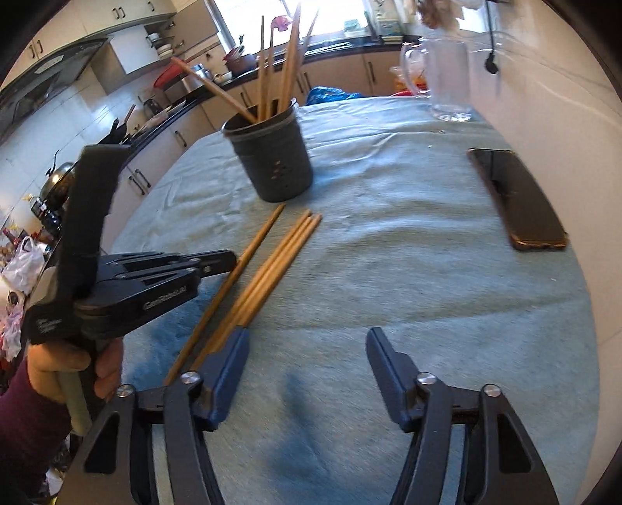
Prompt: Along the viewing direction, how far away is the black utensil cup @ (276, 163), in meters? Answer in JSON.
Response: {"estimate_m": 0.223}

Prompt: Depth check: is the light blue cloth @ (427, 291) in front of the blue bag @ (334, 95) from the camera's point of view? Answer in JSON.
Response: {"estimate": true}

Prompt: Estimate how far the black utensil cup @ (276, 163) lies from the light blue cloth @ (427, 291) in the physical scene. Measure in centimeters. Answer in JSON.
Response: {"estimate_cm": 18.3}

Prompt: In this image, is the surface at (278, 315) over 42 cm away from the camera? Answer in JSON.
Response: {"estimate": false}

